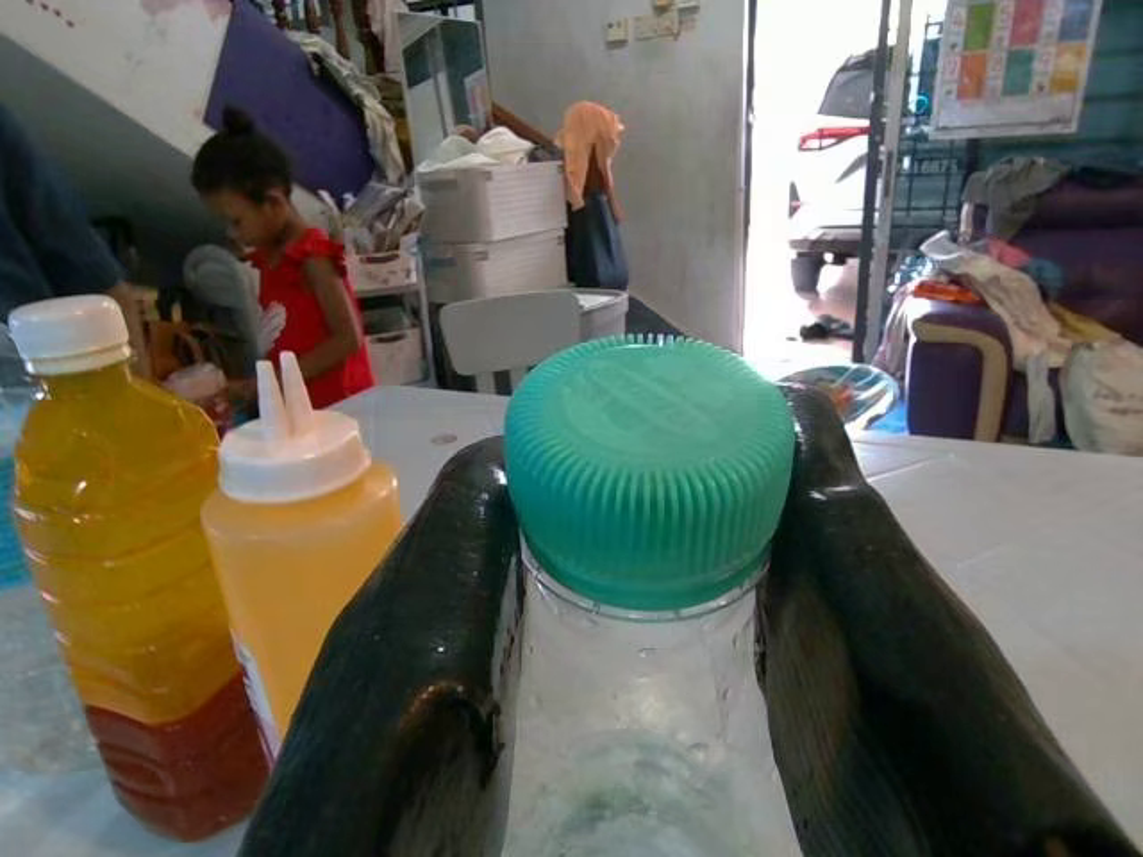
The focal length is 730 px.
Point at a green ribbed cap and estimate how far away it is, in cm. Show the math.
Position in the image: (649, 447)
Opposite edges: (508, 474), (790, 474)
Size in the image = 790 - 508 = 282 px
Physical size ≈ 2.7 cm
Depth = focal length · physical size / size in the image = 730 · 2.7 / 282 = 7.0 cm
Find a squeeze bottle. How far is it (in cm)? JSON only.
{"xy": [304, 509], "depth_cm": 18.4}
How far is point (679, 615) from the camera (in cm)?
7.0
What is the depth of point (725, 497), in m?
0.064
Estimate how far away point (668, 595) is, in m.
0.067
